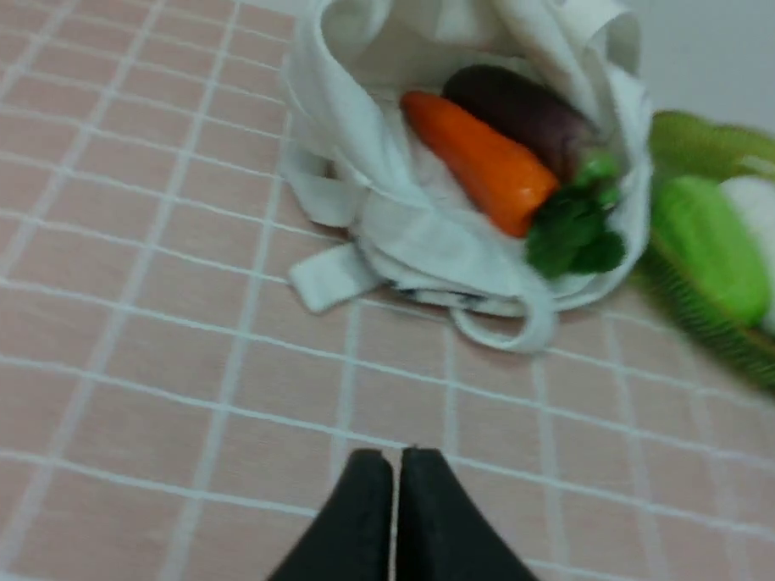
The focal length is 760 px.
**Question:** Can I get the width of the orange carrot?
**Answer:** roughly 32 millimeters

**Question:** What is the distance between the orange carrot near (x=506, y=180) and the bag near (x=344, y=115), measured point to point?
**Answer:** Estimated: 134 millimeters.

